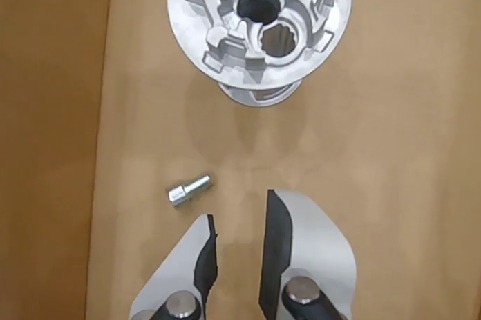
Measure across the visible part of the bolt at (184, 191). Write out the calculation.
Actual size ≈ 2.3 cm
Endpoints: (168, 199), (211, 178)
Size in pixels = √((211 − 168)² + (199 − 178)²) = 48 px
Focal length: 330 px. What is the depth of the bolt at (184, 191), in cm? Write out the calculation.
Distance = focal length × actual size / size in pixels = 330 × 2.3 / 48 = 15.8 cm
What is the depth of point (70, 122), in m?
0.14
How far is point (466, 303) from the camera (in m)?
0.18
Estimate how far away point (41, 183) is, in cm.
13.2
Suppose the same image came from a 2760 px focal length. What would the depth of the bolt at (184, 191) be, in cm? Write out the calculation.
Distance = focal length × actual size / size in pixels = 2760 × 2.3 / 48 = 132.2 cm
